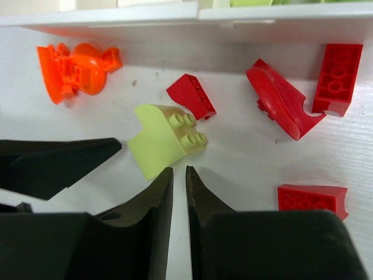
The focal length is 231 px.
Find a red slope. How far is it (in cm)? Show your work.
Pixel: (192, 96)
Edge pixels: (177, 80), (209, 117)
Size in pixels = sqrt((209 - 177)**2 + (117 - 80)**2) = 49 px
Real size ~ 3.3 cm
Distance from the camera = focal length * real size / size in pixels = 231 * 3.3 / 49 = 15.6 cm
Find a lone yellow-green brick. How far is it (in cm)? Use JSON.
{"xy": [166, 140], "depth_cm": 14.7}
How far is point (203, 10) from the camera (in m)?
0.095
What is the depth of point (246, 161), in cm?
15.5
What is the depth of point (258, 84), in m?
0.113
